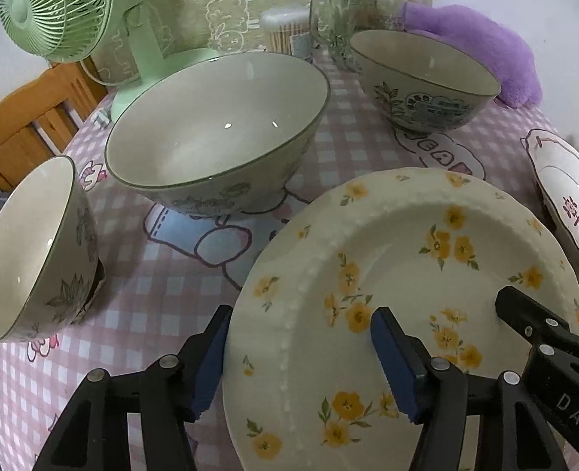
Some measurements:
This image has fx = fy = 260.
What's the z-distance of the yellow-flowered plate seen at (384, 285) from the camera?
About 5.0 inches from the camera.
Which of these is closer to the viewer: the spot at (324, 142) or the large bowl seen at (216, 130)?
That's the large bowl seen at (216, 130).
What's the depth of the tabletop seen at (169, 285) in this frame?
I'd say 5.8 inches.
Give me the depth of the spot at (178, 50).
Depth: 12.4 inches.
